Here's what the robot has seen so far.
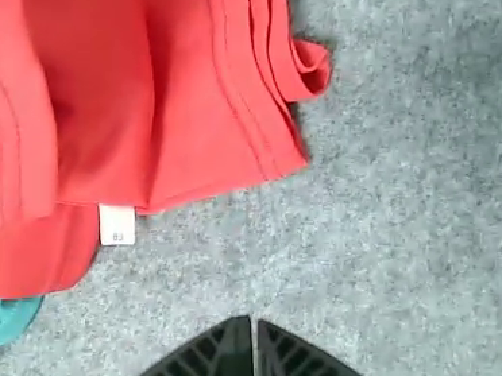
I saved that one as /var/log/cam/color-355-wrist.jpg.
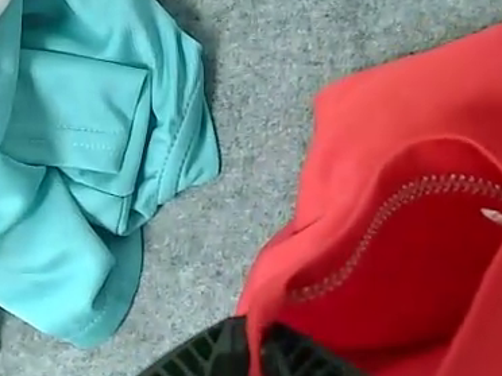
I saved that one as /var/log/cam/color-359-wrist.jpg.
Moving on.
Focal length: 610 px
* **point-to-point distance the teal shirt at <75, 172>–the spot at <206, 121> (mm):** 58
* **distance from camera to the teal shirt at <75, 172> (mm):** 254
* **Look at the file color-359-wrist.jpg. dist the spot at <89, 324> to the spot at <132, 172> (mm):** 66
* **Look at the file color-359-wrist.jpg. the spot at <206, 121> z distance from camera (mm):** 265
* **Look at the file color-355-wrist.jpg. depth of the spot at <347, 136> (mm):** 246
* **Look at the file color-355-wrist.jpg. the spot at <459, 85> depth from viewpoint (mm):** 238
